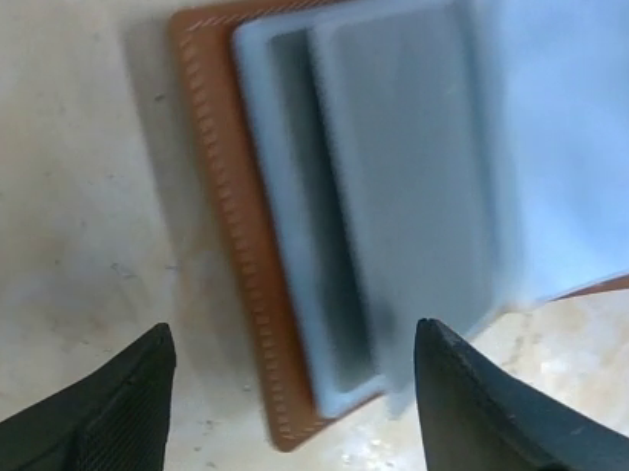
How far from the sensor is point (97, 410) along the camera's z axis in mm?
92

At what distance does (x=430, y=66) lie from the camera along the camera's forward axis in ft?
0.543

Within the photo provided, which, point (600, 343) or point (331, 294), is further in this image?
point (600, 343)

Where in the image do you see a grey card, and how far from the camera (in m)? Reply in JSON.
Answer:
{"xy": [404, 190], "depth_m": 0.168}

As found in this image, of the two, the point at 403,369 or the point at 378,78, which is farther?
the point at 403,369

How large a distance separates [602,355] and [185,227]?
163mm

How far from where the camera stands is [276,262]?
16.5 cm

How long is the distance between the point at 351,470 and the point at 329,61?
4.64 inches

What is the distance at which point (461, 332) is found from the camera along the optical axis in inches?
7.44

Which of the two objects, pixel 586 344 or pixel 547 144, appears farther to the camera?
pixel 586 344

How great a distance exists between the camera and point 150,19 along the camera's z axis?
0.144 meters

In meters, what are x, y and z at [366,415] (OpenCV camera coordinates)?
(0.015, 0.053, 0.194)

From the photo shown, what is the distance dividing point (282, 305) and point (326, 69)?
0.059 m

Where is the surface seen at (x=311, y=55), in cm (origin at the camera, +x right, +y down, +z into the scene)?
(-0.1, -4.1, 15.3)

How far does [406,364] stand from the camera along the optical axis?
18.0 centimetres

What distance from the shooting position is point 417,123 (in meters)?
0.166

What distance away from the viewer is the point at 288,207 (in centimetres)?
16.0

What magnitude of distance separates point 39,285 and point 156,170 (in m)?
0.036
